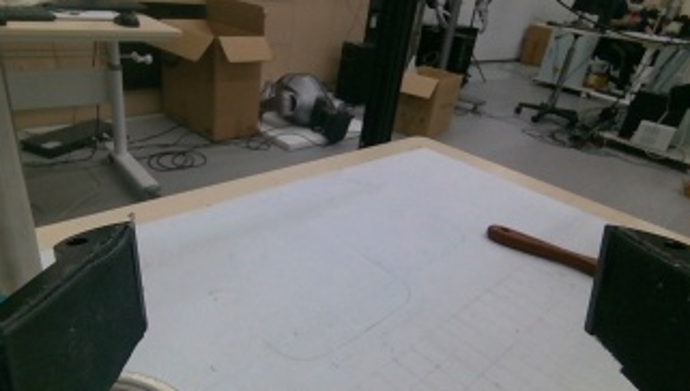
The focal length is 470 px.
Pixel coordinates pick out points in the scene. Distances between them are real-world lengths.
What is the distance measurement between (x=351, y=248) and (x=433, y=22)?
11.882 feet

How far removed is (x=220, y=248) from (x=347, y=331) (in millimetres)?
149

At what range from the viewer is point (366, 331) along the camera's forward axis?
1.147 ft

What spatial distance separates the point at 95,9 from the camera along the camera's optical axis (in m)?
1.565

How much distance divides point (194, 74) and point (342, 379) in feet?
7.402

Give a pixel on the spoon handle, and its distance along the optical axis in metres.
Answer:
[540, 248], 0.491 metres

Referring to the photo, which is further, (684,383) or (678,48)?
(678,48)

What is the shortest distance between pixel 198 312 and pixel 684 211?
9.557 feet

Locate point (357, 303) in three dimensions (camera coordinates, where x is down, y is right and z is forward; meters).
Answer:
(0.089, 0.010, 0.378)

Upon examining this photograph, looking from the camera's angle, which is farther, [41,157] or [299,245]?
[41,157]

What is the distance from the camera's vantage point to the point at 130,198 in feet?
5.723

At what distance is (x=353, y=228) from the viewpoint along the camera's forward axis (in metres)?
0.490

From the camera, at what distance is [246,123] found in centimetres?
243.4

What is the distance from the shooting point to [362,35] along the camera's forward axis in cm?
345.1

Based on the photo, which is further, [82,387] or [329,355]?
[329,355]

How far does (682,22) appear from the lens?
383.6cm

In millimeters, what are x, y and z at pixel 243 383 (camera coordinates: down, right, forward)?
(120, -65, 288)

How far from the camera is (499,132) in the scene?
135.26 inches
